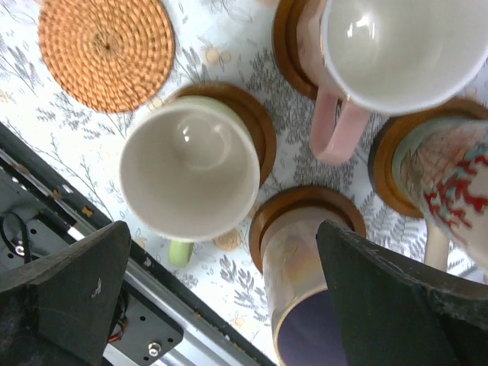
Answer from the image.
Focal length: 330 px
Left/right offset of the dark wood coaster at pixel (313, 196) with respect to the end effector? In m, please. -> right 0.080
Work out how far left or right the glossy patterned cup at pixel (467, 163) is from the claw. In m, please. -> right 0.144
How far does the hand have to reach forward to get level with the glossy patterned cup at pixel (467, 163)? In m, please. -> 0.053
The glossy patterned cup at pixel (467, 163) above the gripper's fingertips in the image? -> yes
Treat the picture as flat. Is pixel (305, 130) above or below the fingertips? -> above
